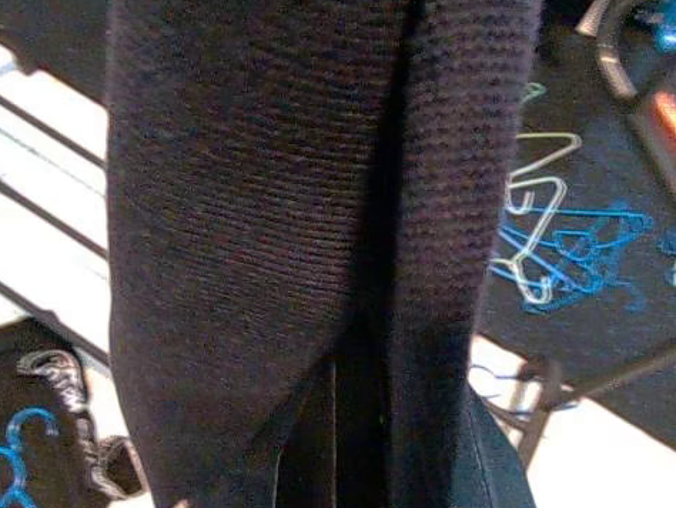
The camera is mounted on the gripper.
The image puts the spot at pixel <404, 271> at a depth of 2.4 inches.
The image puts the spot at pixel <350, 44> at a depth of 2.4 inches.
The image puts the garment at <307, 137> at a depth of 2.7 inches.
The image puts the spot at pixel <447, 139> at a depth of 2.4 inches.
The image puts the spot at pixel <313, 260> at a depth of 3.2 inches.
The image puts the spot at pixel <539, 273> at a depth of 38.4 inches.
When the spot at pixel <447, 180> and the spot at pixel <224, 368> are compared by distance to the camera, the closer is the spot at pixel <447, 180>.
